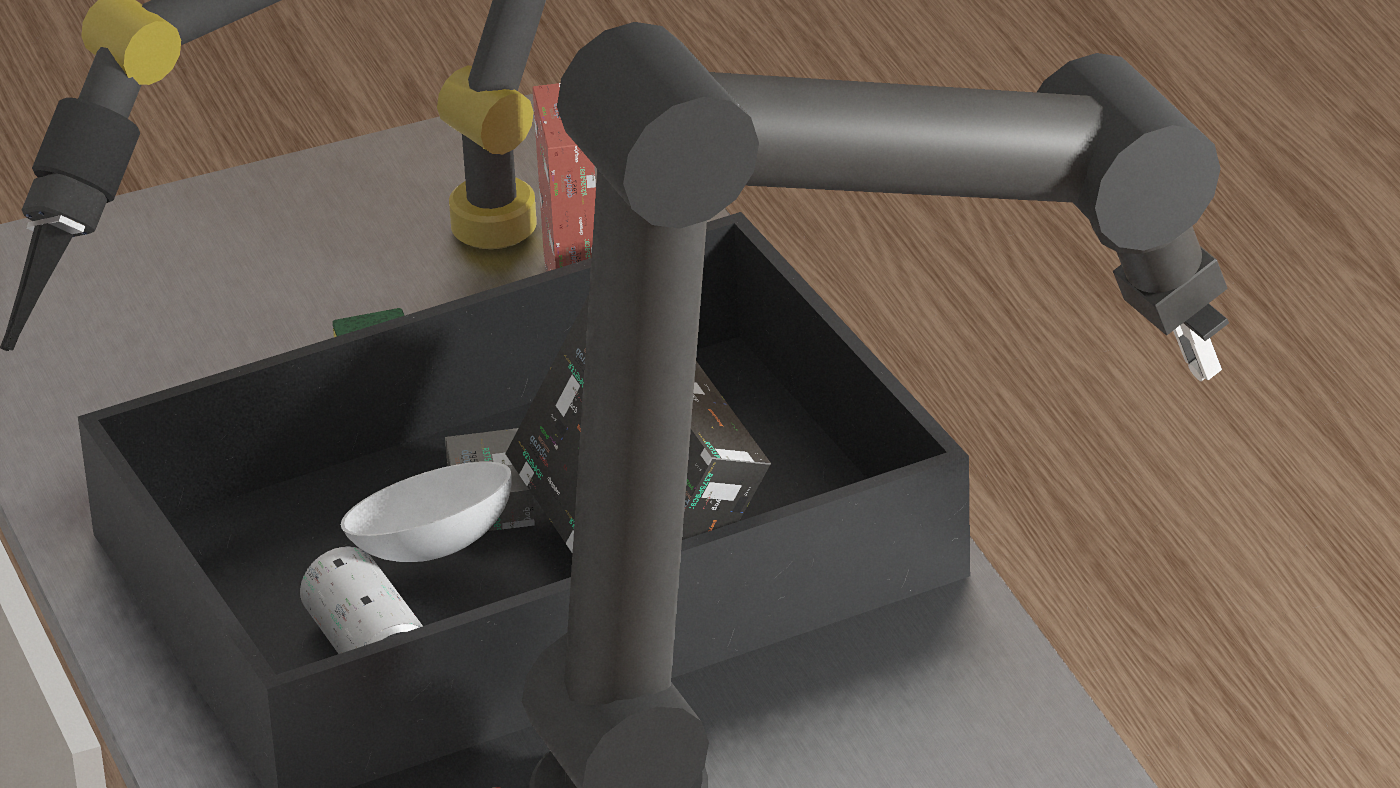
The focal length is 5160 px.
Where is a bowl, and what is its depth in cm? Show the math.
Position in the image: (430, 512)
Endpoints: (352, 541), (509, 489)
Size in pixels = sqrt((509 - 352)^2 + (541 - 489)^2) = 165 px
True size ≈ 13.0 cm
Depth = focal length * true size / size in pixels = 5160 * 13.0 / 165 = 406.5 cm
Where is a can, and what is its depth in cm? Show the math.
Position in the image: (353, 600)
Endpoints: (320, 628), (387, 579)
Size in pixels = sqrt((387 - 320)^2 + (628 - 579)^2) = 83 px
True size ≈ 6.5 cm
Depth = focal length * true size / size in pixels = 5160 * 6.5 / 83 = 404.1 cm
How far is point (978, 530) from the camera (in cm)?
523.2
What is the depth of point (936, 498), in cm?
408.4
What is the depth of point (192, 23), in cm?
431.8
